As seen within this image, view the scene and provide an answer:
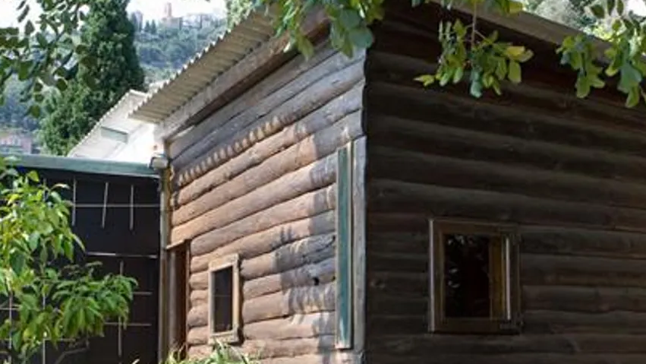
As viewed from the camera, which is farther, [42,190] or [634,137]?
[634,137]

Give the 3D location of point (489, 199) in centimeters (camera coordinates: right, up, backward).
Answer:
(128, -14, -751)

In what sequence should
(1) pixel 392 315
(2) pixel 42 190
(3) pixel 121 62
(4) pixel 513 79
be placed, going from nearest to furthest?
1. (2) pixel 42 190
2. (4) pixel 513 79
3. (1) pixel 392 315
4. (3) pixel 121 62

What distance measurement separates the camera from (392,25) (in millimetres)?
7150

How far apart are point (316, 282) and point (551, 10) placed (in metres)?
24.1

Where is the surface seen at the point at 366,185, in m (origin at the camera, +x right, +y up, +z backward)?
(0.31, -0.03, -6.93)

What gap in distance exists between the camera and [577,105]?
8.11 m

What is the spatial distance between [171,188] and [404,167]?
15.4 ft

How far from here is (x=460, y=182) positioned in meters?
7.39

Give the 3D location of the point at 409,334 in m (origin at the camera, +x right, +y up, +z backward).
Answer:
(0.62, -1.09, -6.97)

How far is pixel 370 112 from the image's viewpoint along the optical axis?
704cm

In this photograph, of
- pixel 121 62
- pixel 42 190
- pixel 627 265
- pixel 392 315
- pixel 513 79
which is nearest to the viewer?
pixel 42 190

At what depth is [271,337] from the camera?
8.10 m

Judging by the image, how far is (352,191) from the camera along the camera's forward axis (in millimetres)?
7035

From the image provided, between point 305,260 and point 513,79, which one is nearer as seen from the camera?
point 513,79

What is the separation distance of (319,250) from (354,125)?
1002 millimetres

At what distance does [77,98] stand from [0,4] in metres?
17.6

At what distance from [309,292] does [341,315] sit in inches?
24.3

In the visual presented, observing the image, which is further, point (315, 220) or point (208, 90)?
point (208, 90)

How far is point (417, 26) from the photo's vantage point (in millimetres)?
7251

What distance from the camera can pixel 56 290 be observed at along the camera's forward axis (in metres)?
4.53

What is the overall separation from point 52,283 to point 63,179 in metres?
7.45

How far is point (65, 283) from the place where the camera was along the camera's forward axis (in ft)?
14.7
